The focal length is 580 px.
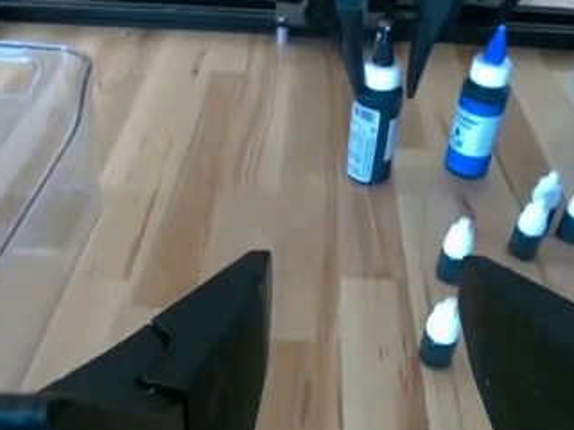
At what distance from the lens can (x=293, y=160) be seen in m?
0.469

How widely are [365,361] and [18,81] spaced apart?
0.422 meters

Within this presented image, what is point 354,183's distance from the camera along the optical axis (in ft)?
1.472

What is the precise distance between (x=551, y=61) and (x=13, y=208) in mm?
543

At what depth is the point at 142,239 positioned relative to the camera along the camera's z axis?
400 millimetres

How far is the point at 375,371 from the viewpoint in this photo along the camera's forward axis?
326 mm

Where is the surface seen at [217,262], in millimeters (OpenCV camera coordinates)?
(-44, 31, 386)

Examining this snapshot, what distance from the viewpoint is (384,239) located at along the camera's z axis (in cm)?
40.3

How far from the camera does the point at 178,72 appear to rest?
0.571m

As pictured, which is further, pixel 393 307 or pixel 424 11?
pixel 424 11

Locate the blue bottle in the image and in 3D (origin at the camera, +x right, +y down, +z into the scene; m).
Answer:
(476, 115), at (0.139, -0.073, 0.415)

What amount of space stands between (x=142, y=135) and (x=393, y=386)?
295 millimetres

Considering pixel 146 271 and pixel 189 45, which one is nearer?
pixel 146 271

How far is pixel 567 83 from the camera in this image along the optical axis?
574mm

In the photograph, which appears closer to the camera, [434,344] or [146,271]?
[434,344]

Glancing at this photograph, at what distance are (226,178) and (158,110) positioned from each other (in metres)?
0.116

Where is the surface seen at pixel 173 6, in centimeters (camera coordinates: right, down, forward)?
(-12.7, -23.5, 64.7)

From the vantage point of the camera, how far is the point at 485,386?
0.095 metres
